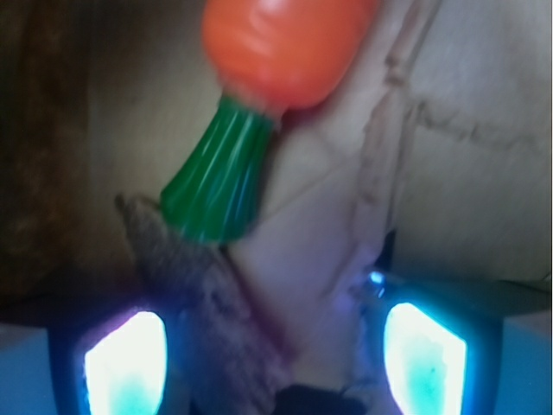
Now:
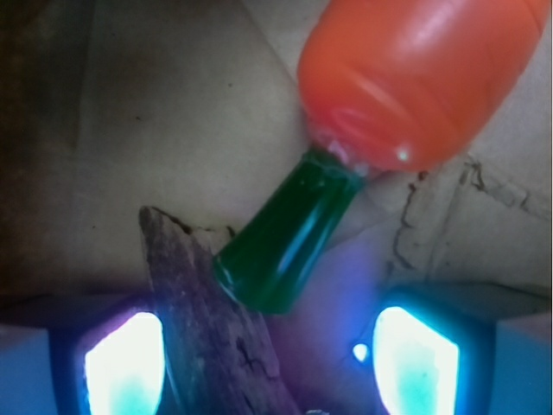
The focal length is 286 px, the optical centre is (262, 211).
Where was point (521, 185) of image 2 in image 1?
[468, 118]
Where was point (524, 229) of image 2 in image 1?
[479, 159]
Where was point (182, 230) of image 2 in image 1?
moved
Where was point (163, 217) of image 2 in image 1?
moved
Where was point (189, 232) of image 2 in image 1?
moved
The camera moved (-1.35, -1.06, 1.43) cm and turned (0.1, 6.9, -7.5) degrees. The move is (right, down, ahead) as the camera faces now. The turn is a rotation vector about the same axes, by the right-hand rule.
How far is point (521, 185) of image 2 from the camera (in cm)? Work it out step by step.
In image 1: (468, 118)
Lens distortion: too large to triangulate
Depth ≈ 6.0 cm
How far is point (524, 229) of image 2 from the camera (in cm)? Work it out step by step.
In image 1: (479, 159)
Lens distortion: too large to triangulate
Depth ≈ 6.1 cm
